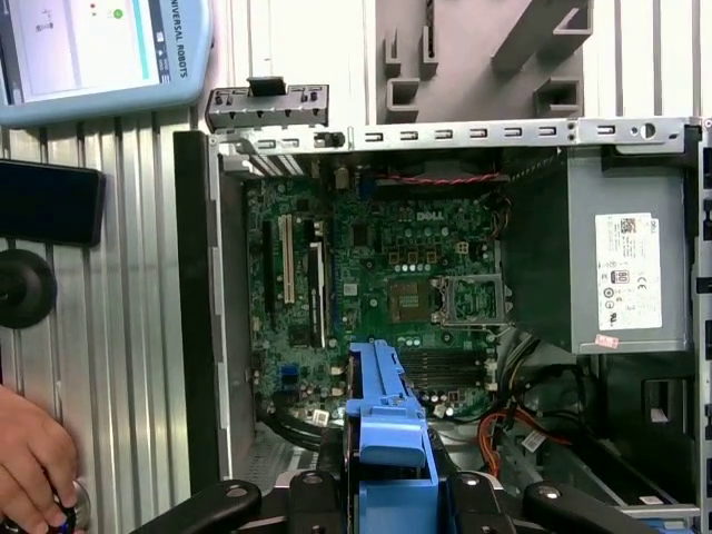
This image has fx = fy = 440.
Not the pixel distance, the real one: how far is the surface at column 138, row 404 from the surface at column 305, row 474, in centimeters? 42.1 centimeters.
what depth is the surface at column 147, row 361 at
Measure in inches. 18.1 inches.
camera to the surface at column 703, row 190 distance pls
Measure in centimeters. 28.1 centimeters.
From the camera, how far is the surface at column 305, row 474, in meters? 0.112 meters.
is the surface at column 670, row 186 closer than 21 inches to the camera Yes.
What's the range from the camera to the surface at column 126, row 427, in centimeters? 46.3 centimeters.
